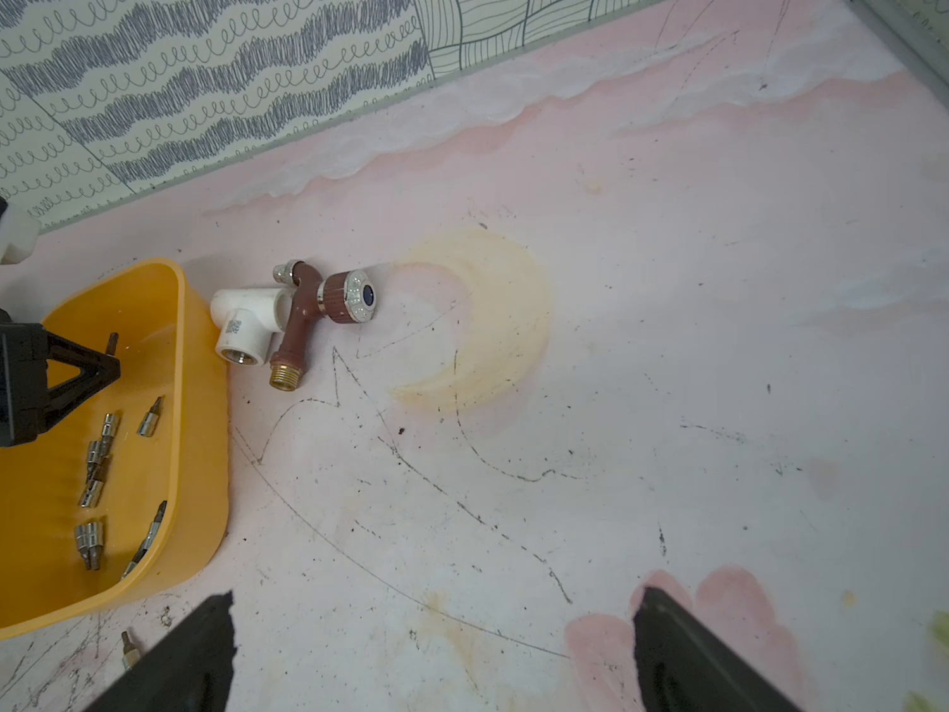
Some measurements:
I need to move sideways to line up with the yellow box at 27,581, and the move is 0.283 m left.
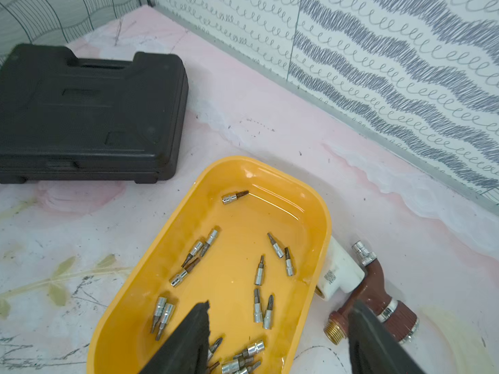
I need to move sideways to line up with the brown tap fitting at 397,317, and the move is 0.132 m right.
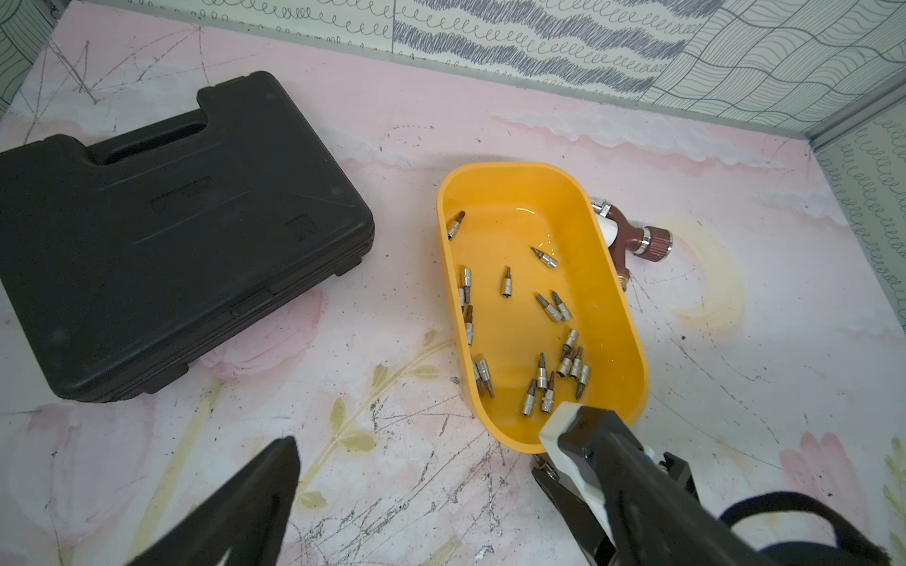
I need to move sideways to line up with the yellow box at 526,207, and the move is 0.094 m right.
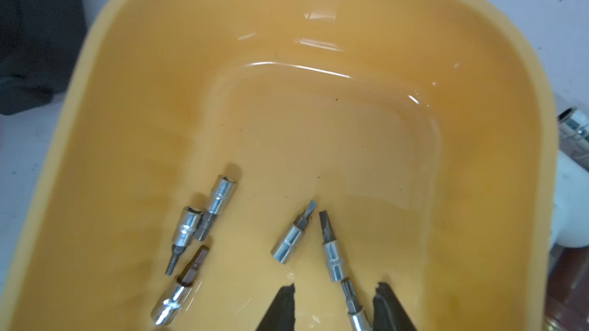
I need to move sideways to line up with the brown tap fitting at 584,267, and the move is 0.119 m right.
